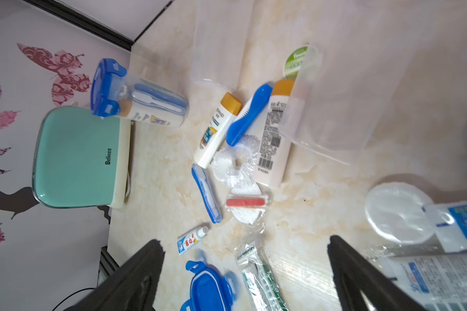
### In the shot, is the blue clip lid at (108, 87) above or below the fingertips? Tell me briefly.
The blue clip lid at (108, 87) appears above the fingertips in the shot.

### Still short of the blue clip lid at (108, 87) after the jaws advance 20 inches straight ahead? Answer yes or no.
No.

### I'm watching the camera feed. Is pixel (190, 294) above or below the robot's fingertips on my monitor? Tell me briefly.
Pixel (190, 294) appears below the robot's fingertips in the photo.

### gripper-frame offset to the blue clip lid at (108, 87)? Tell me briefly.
You'd move 20.4 centimetres left, 4.6 centimetres up and 20.6 centimetres forward.

